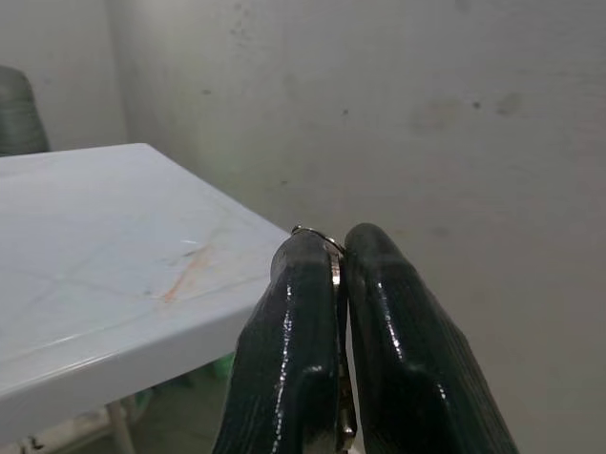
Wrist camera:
Can you tell how far the spot at (95, 347) is from the camera? A rough figure will do. Approx. 29 cm.
How far from the spot at (232, 386) is the spot at (95, 347)? A rough figure will do. Approx. 28 cm.
Can you tell how far the spot at (203, 226) is from the camera? A rough figure will do. Approx. 50 cm.
Say the depth of the spot at (94, 352). A rough figure will do. Approx. 29 cm.
What distance separates the spot at (232, 386) from the camera? A rough figure will do. Approx. 6 cm.
What's the z-distance of the spot at (276, 142) from the camera? A rough figure will do. Approx. 88 cm.
